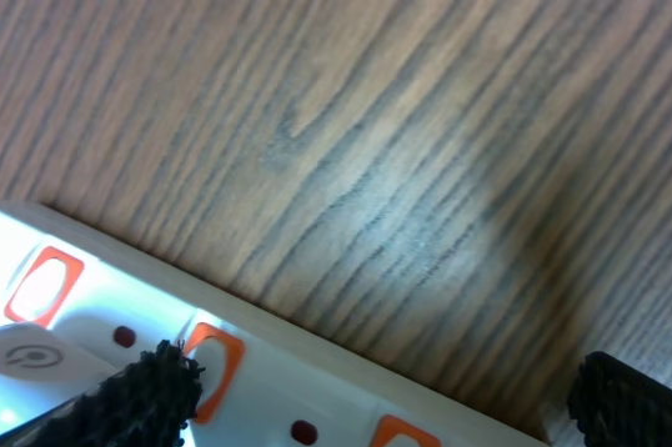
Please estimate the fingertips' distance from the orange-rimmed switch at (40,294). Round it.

10 centimetres.

